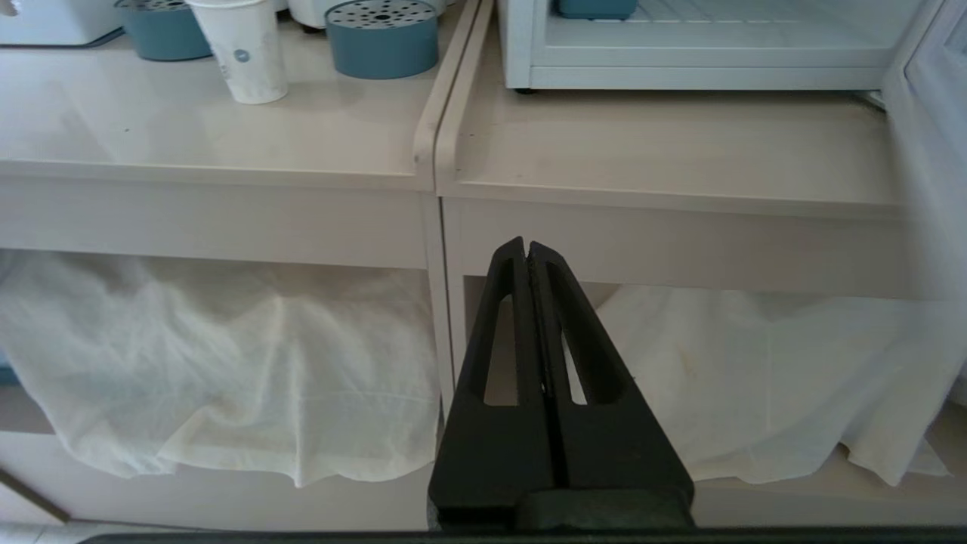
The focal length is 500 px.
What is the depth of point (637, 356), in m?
0.640
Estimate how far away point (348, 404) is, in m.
0.715
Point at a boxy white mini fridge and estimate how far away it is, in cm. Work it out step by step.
Position in the image: (681, 63)
Opposite edges: (502, 44), (899, 44)
Apparent span = 899 - 502 = 397 px
True span ≈ 35.0 cm
Distance = focal length × true span / apparent span = 500 × 35.0 / 397 = 44.1 cm
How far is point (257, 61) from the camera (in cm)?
44.4
